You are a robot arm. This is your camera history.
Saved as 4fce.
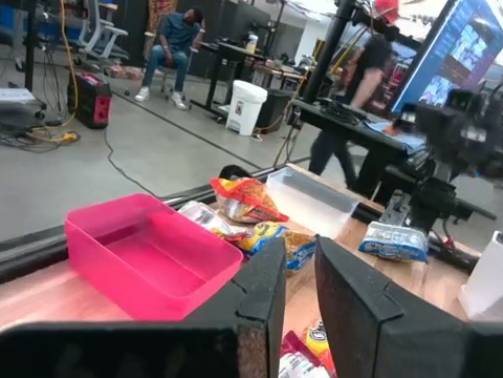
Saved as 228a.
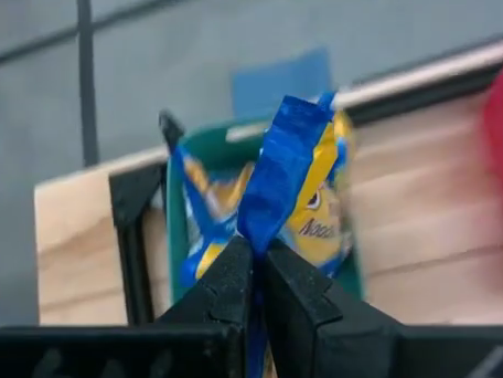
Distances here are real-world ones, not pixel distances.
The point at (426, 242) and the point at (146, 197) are 0.3 m apart.
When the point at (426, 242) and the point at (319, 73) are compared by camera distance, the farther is the point at (319, 73).
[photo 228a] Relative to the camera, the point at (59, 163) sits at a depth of 1.4 m.
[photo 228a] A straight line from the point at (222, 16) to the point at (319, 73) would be 0.5 m long.
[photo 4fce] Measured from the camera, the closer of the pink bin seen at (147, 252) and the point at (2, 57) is the pink bin seen at (147, 252).
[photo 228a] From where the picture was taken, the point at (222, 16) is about 1.5 m away.
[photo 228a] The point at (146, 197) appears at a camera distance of 0.4 m.
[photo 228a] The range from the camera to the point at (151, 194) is 0.4 m.
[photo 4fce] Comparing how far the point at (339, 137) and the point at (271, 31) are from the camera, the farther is the point at (271, 31).
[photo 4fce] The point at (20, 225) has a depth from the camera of 1.8 m.
